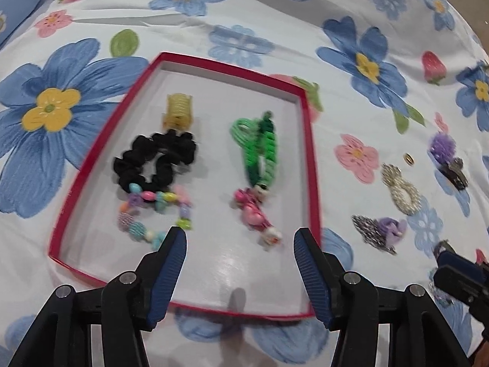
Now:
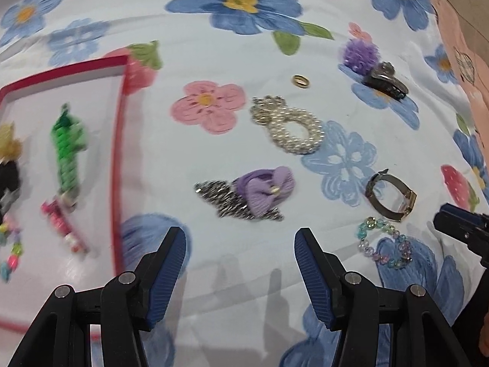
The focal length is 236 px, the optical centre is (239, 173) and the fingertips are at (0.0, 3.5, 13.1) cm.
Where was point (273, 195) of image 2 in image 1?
[397, 237]
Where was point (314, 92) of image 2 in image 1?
[415, 170]
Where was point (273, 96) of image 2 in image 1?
[394, 166]
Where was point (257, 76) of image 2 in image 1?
[384, 146]
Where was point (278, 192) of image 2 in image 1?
[400, 236]
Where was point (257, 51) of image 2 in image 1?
[383, 124]
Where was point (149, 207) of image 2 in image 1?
[324, 222]
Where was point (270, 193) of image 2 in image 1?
[397, 235]
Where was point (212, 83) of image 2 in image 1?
[359, 141]
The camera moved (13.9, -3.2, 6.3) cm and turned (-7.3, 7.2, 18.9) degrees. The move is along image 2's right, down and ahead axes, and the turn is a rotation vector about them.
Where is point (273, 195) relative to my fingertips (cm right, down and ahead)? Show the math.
Match in image 1: (397, 237)
Lens distortion: too large to triangulate
Estimated depth ≈ 18.6 cm
Right of the camera = (x − centre x) × depth / focal length = (273 − 239) × 18.6 / 236 = 2.7 cm
Down from the camera = (y − centre y) × depth / focal length = (195 − 173) × 18.6 / 236 = 1.7 cm
Offset = (right, down, depth) − fingertips = (2.7, 1.7, 18.6) − (0.0, 3.5, 13.1) = (2.7, -1.8, 5.5) cm
Would closing now pinch that exact spot? no
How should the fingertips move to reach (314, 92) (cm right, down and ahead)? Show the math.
Match in image 1: (415, 170)
Lens distortion: too large to triangulate
Estimated depth ≈ 28.4 cm
Right of the camera ≈ 9.8 cm
Down from the camera ≈ -10.6 cm
Offset = (right, down, depth) − fingertips = (9.8, -10.6, 28.4) − (0.0, 3.5, 13.1) = (9.8, -14.1, 15.3) cm
Would closing now pinch that exact spot? no
